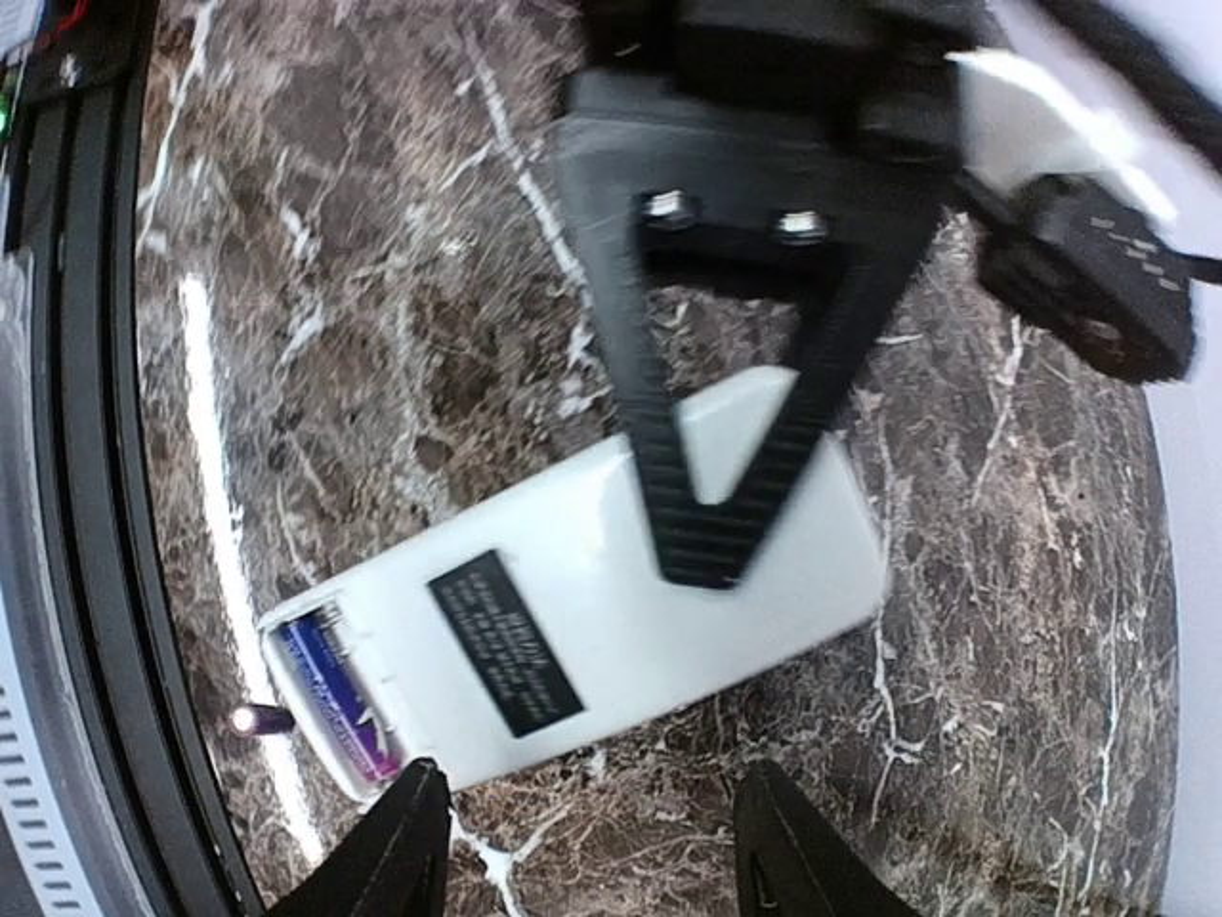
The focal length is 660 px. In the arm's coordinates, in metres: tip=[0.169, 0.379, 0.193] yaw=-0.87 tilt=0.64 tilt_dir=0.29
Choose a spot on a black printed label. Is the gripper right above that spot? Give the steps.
Black printed label: pixel (520, 669)
Spot straight below the gripper: (553, 741)
Offset right in the image ≈ -0.007 m
Offset up in the image ≈ 0.015 m
Image right, in the arm's axes = (cos(yaw), sin(yaw)) = (cos(-0.87), sin(-0.87)) = (0.645, -0.764)
Image up, in the arm's axes = (-sin(yaw), cos(yaw)) = (0.764, 0.645)
Move = offset right · image right + offset up · image up = -0.007 · (0.645, -0.764) + 0.015 · (0.764, 0.645) = (0.007, 0.015) m
Goal = tip + move = (0.169, 0.379) + (0.007, 0.015) = (0.176, 0.394) m
Distance to move = √(0.007² + 0.015²) = 0.017 m
Lined up (within 0.02 m)? 0.017 < 0.02, so yes
